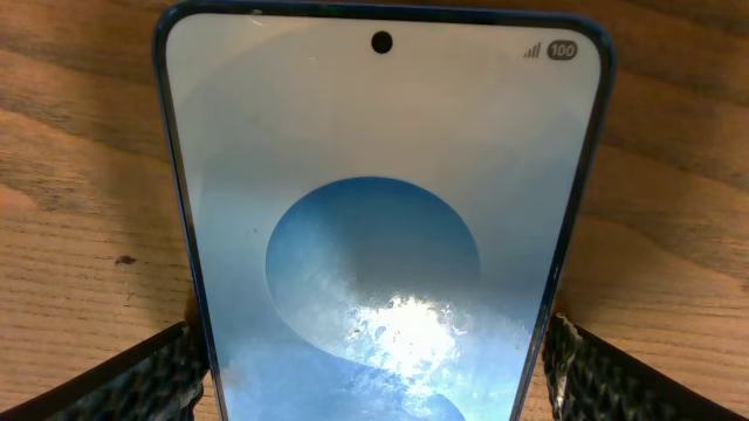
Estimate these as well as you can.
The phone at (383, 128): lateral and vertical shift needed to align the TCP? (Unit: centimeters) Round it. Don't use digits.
Zero centimetres right, six centimetres up
